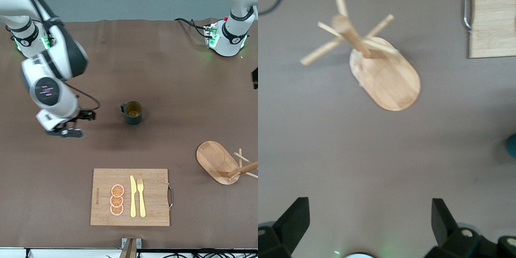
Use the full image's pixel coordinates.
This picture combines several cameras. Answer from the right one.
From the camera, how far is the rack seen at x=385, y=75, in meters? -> Approx. 0.572 m
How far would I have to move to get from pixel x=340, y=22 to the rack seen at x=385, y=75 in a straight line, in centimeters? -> Approx. 28.6 cm
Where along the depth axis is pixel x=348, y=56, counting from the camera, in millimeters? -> Approx. 575 mm
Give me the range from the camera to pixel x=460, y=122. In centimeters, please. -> Approx. 60.5 cm
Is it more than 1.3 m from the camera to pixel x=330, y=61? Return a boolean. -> False
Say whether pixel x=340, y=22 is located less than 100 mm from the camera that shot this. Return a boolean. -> False
